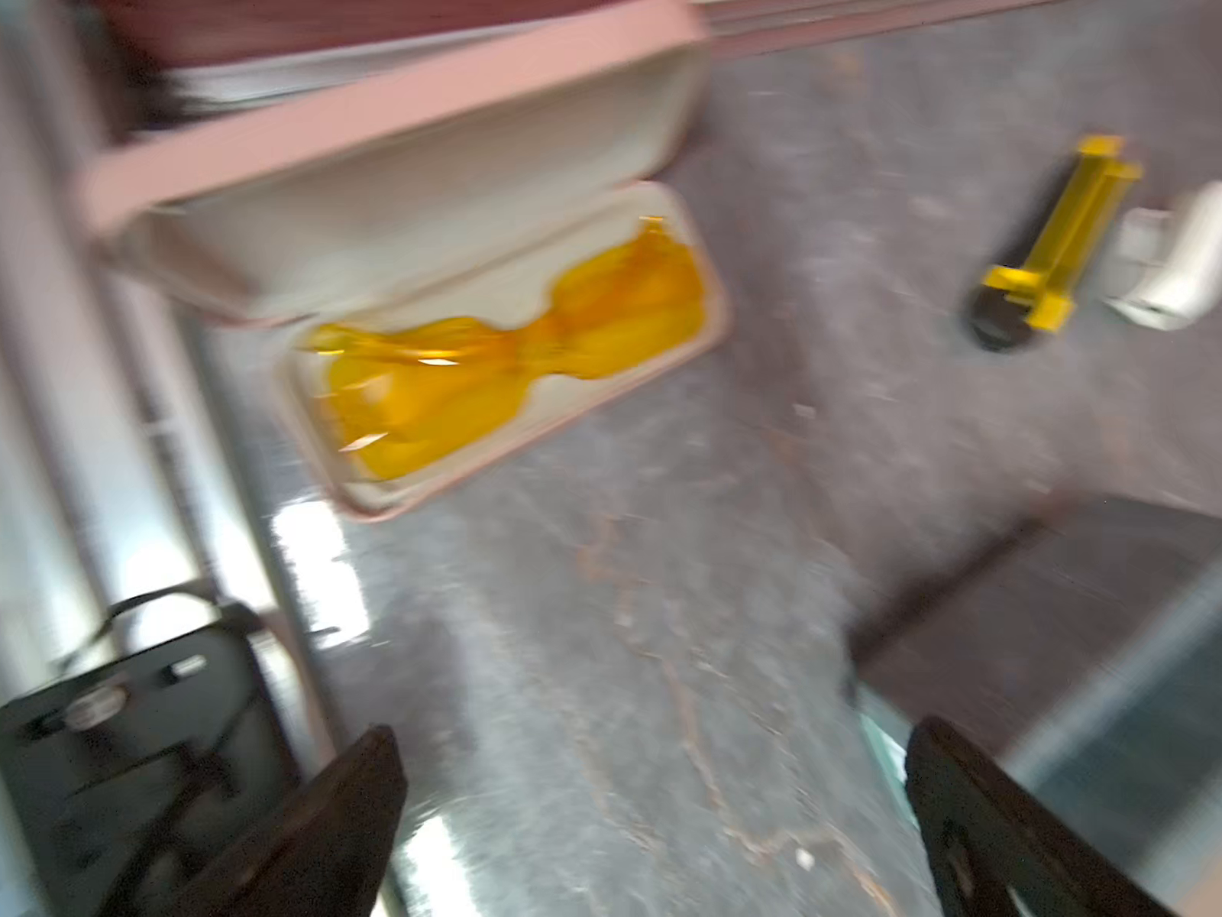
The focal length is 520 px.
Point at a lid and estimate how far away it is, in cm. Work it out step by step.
Pixel: (288, 212)
Edges: (121, 262), (698, 93)
Size in pixels = √((698 − 121)² + (262 − 93)²) = 601 px
True size ≈ 16.4 cm
Distance = focal length × true size / size in pixels = 520 × 16.4 / 601 = 14.2 cm
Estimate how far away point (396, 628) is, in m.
0.193
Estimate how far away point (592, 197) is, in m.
0.210
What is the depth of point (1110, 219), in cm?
29.3
